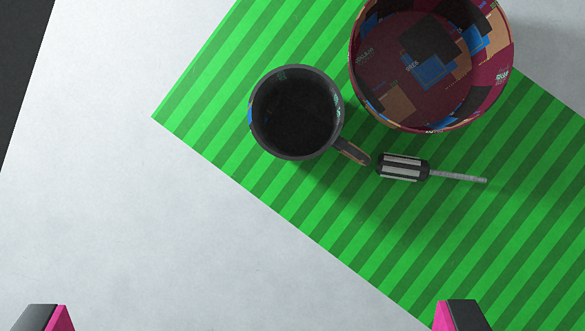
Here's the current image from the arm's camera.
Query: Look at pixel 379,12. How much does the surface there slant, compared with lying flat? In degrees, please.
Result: 79°
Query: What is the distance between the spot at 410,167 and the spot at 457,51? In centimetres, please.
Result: 13 centimetres
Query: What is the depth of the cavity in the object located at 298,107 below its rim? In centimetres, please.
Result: 8 centimetres
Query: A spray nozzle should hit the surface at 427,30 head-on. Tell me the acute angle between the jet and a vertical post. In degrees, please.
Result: 0°
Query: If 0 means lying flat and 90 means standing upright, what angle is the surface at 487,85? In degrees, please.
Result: 83°
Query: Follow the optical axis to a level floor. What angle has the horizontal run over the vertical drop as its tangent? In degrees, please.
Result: 3°
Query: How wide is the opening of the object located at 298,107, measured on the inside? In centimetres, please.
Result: 8 centimetres
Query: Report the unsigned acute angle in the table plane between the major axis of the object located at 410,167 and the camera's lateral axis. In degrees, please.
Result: 9°
